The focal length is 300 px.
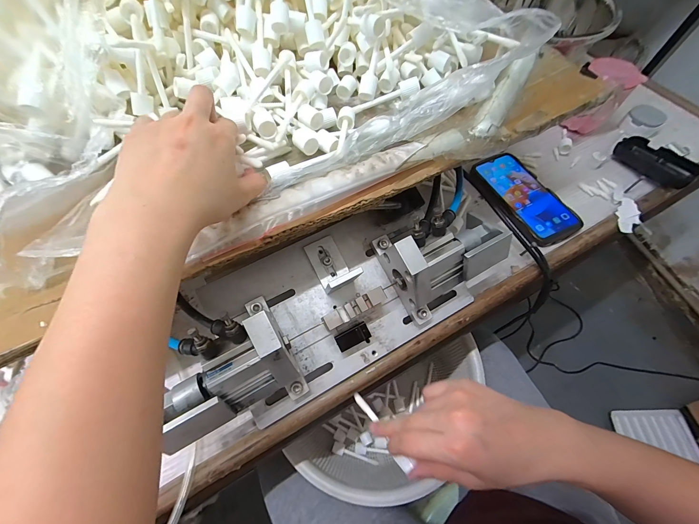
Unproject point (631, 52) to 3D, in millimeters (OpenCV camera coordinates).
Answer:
(1039, -774, 1089)

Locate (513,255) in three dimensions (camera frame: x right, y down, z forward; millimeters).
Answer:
(226, -9, 407)

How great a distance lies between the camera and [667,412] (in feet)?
3.090

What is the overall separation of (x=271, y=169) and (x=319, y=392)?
230 mm

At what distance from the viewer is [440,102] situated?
10.52 inches

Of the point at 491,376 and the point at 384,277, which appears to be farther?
the point at 491,376

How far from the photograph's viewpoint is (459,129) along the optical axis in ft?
0.980

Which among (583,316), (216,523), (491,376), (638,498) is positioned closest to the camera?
(638,498)

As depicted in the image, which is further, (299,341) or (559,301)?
(559,301)

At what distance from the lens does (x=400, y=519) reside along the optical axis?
0.403 metres

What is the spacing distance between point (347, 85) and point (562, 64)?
0.840ft

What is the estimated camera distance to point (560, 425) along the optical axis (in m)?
0.236

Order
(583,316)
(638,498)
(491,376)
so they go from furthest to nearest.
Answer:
1. (583,316)
2. (491,376)
3. (638,498)

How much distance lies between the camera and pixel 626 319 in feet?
3.648

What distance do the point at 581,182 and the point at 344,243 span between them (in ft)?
1.349

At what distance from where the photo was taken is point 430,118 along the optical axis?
0.276 m

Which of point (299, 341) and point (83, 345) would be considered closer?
point (83, 345)

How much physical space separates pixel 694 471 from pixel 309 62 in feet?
1.690

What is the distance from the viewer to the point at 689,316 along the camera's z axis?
106.1 centimetres

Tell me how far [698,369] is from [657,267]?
0.372m

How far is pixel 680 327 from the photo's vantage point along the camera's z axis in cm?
105.8

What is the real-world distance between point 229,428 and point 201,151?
0.277 meters

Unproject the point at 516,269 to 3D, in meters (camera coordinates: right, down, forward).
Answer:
(0.226, 0.010, 0.399)
